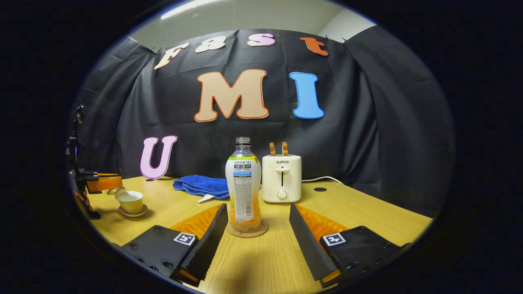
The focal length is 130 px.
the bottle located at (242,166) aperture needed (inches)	2
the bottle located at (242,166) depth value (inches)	9
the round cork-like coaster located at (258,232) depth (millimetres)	235
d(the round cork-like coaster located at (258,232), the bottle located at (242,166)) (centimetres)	17
